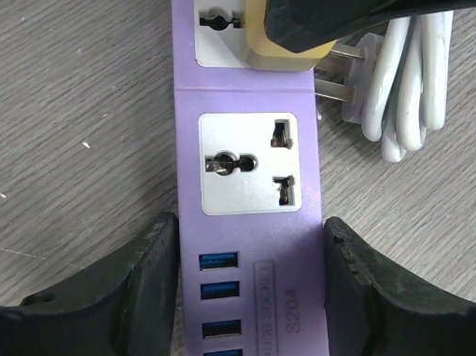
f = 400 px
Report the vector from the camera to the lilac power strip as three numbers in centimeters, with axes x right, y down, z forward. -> [-0.4, -2.4, 13.5]
